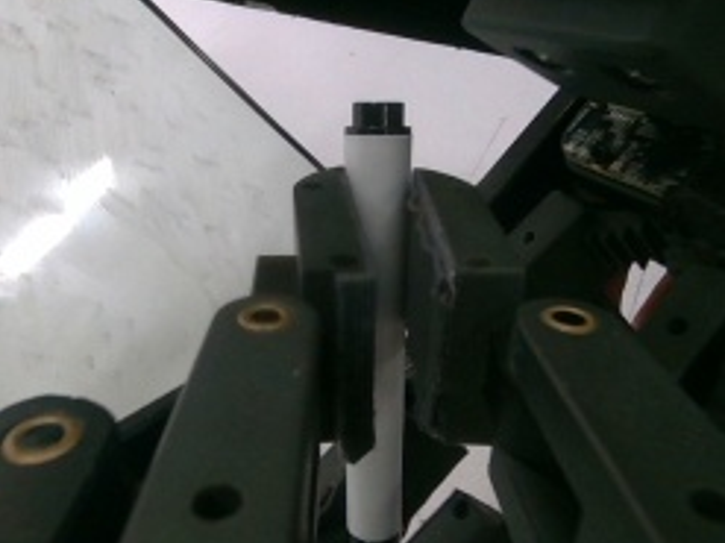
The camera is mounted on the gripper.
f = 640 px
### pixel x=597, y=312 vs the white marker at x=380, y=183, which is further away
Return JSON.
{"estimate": "white marker at x=380, y=183"}

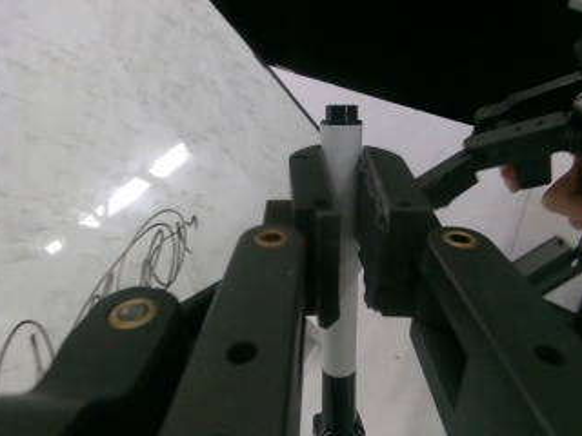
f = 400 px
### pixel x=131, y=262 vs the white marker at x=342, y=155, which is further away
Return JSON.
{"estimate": "pixel x=131, y=262"}

